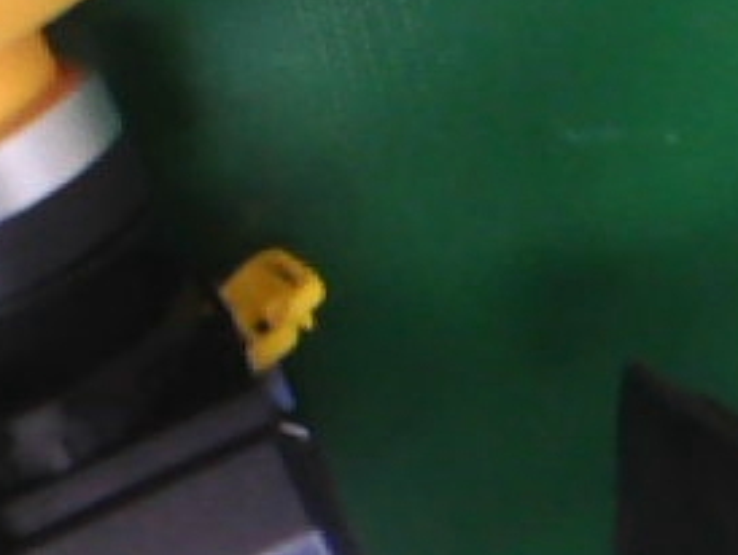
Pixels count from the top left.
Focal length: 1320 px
Operator: Which of the spot at pixel [698, 79] or the spot at pixel [208, 405] is the shorter distance from the camera?
Robot: The spot at pixel [208, 405]
Operator: Let me know the depth of the spot at pixel [103, 276]. (in centimetres) A rough figure will do.
Robot: 11 centimetres
Operator: camera to the spot at pixel [566, 138] distance pls
(in centimetres) A rough figure will do.
Robot: 14 centimetres
Operator: Along the viewing direction, how far away is the spot at pixel [626, 157]? (in centimetres) A rough figure will do.
Robot: 14 centimetres
Operator: How far is the spot at pixel [445, 168] from me, looking through this camera? (in centimetres) A rough figure will do.
Robot: 14 centimetres
Operator: From this vantage point, how far off is the spot at pixel [311, 222]? (in centimetres) A rough figure will do.
Robot: 14 centimetres
Operator: The spot at pixel [103, 276] to the spot at pixel [445, 168], how far? (in centimetres) A rough figure will do.
Robot: 5 centimetres
Operator: If I drew a straight line from the spot at pixel [566, 138] to the spot at pixel [208, 405], how long would it be? (in centimetres) A rough figure will do.
Robot: 5 centimetres
